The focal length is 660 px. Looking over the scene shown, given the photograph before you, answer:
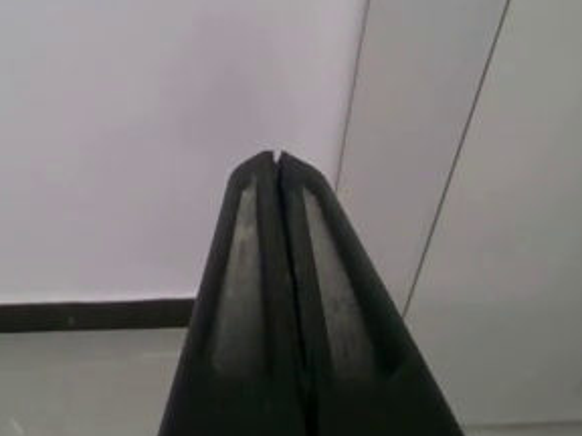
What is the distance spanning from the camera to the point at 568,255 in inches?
25.17

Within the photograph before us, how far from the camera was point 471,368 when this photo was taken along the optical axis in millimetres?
765

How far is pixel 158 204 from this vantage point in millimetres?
899

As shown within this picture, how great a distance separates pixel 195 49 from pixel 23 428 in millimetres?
616

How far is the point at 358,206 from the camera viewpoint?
2.603ft

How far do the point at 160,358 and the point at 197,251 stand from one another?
0.201 meters

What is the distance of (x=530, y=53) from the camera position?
46.4 cm

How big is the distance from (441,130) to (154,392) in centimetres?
66.0

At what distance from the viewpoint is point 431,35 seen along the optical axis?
55.8 centimetres

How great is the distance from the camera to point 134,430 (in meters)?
0.967

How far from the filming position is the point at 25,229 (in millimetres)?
898

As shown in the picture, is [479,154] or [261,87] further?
[261,87]

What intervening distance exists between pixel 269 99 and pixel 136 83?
6.33 inches

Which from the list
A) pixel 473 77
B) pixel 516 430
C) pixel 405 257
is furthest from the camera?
pixel 516 430

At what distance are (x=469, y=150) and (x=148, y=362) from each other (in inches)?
27.38

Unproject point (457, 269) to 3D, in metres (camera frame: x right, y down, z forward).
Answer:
(0.149, 0.047, 0.622)

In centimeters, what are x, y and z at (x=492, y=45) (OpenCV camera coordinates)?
(13.3, -11.5, 45.6)

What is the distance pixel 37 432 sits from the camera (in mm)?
948

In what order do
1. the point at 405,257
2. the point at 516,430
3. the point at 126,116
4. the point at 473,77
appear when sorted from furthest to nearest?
1. the point at 516,430
2. the point at 126,116
3. the point at 405,257
4. the point at 473,77

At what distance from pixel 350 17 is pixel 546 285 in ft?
1.135

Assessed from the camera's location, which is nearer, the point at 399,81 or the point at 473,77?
the point at 473,77

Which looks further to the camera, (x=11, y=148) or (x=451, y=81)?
(x=11, y=148)

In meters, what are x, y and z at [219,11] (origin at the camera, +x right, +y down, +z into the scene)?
(-0.079, -0.224, 0.711)
